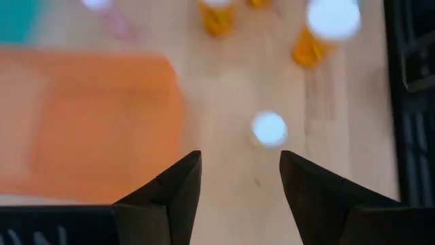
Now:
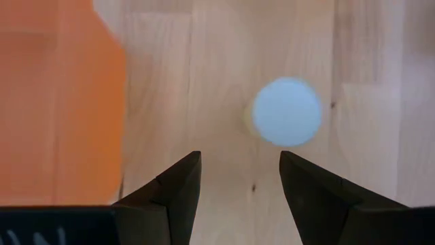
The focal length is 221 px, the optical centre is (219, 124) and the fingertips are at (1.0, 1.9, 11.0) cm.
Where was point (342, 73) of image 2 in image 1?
[311, 113]
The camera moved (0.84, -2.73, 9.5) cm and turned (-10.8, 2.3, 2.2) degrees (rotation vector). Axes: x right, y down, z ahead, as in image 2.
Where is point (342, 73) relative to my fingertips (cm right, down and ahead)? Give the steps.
In image 1: (311, 113)
Lens distortion: small
With the camera's turn undone = (311, 113) rotated by (10.8, -2.3, -2.2) degrees = (302, 67)
Disparity in x = 302 - 342 = -40 px
Pixels from centre = 302 - 219 = 83 px
Depth = (focal length * move right - pixels from centre * move ahead) / disparity = (221 * 0.84 - 83 * 9.5) / (-40) = (185.64 - 788.5) / (-40) = -602.86 / (-40) = 15.1 cm
Right of the camera = (x - centre x) * depth / focal length = (342 - 219) * 15.1 / 221 = 8.4 cm
Down from the camera = (y - centre y) * depth / focal length = (73 - 124) * 15.1 / 221 = -3.5 cm
From the fingertips = (right, down, depth) - fingertips = (8.4, -3.5, 15.1) - (1.0, 1.9, 11.0) = (7.4, -5.4, 4.1) cm
Between the fingers? no
